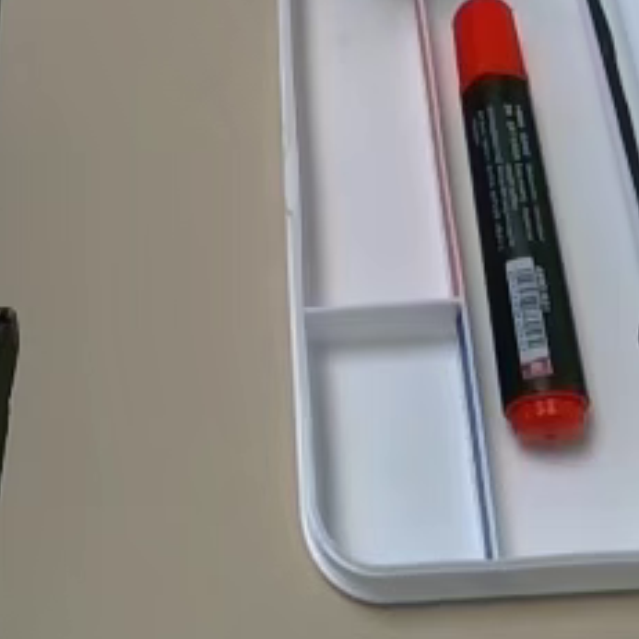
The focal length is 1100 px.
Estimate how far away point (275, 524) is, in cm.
23.6
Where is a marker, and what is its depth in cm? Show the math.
Pixel: (543, 383)
Opposite edges: (479, 225), (550, 212)
Apparent size = sqrt((550 - 479)^2 + (225 - 212)^2) = 72 px
Actual size: about 1.6 cm
Distance from the camera = focal length * actual size / apparent size = 1100 * 1.6 / 72 = 24.4 cm
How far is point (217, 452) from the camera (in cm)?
24.6
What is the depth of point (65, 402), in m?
0.256
